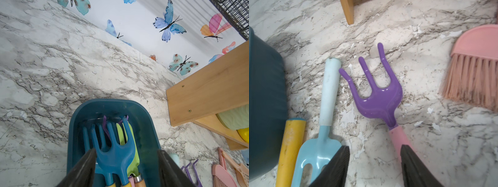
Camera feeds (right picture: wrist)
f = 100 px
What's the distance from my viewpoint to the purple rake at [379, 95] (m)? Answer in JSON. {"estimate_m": 0.153}
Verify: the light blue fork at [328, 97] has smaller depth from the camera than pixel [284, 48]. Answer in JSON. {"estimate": true}
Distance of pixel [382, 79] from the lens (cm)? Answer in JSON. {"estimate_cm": 16.5}
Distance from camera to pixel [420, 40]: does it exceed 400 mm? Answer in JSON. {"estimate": false}
